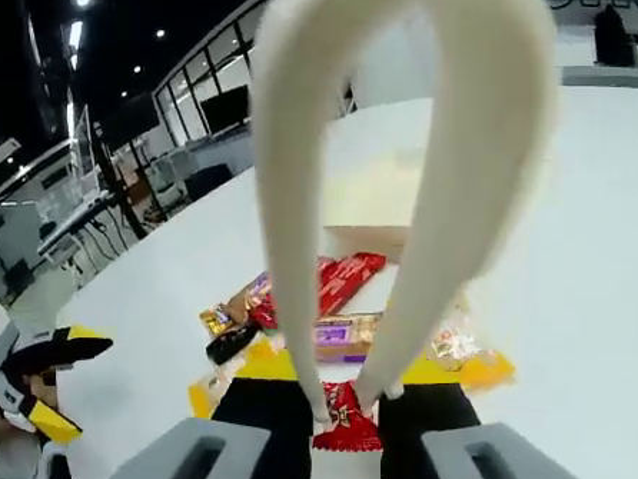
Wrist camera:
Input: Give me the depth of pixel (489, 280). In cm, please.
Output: 19.4
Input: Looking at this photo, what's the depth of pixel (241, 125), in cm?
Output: 268.4
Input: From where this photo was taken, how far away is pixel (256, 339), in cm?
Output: 22.9
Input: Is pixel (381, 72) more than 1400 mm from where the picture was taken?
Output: Yes
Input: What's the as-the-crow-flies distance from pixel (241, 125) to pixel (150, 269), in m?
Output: 2.561
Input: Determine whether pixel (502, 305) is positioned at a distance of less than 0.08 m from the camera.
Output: No
